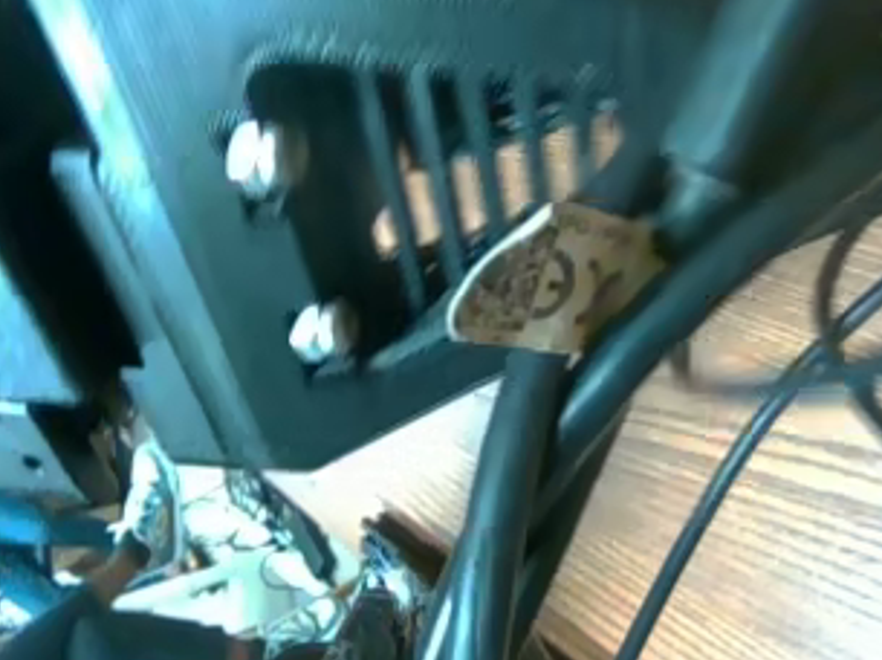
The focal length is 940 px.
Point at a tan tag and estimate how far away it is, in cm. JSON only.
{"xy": [545, 282], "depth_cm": 8.1}
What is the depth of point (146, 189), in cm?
7.7
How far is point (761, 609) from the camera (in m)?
0.409
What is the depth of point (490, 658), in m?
0.076
